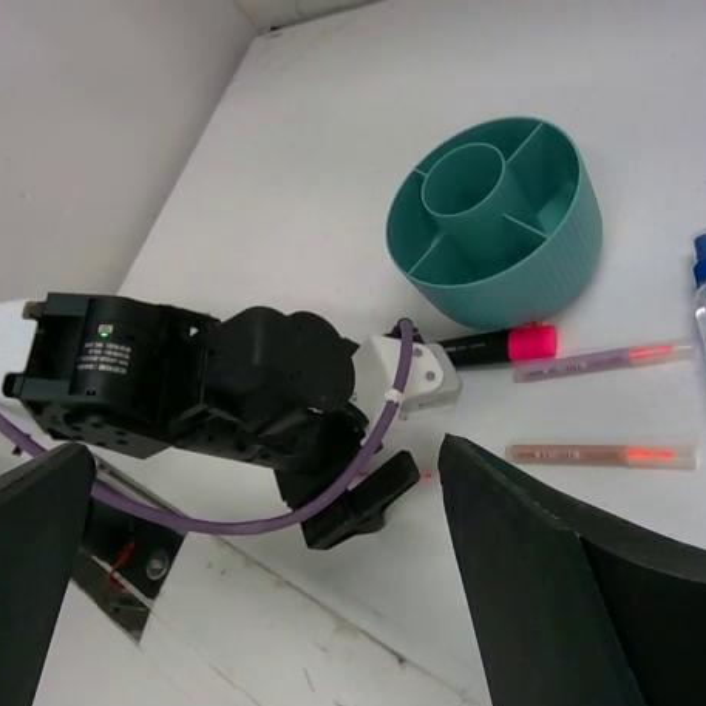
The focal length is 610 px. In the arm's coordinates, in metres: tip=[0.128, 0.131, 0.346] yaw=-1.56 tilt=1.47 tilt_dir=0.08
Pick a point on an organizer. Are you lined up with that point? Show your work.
Organizer: pixel (493, 230)
Spot straight below the gripper: (601, 637)
Error right in the picture ≈ 0.021 m, ignoring height (the point only appears left of the landing spot because of the viewpoint)
Error up in the picture ≈ 0.255 m
Picture right, in the arm's axes = (cos(yaw), sin(yaw)) = (cos(-1.56), sin(-1.56)) = (0.011, -1.000)
Picture up, in the arm's axes = (-sin(yaw), cos(yaw)) = (1.000, 0.011)
Move = error right · picture right + error up · picture up = 0.021 · (0.011, -1.000) + 0.255 · (1.000, 0.011) = (0.255, -0.018) m
Goal = tip + move = (0.128, 0.131) + (0.255, -0.018) = (0.383, 0.113) m
Distance to move = √(0.255² + (-0.018)²) = 0.256 m
Lined up (within 0.02 m)? 0.256 ≥ 0.02, so no
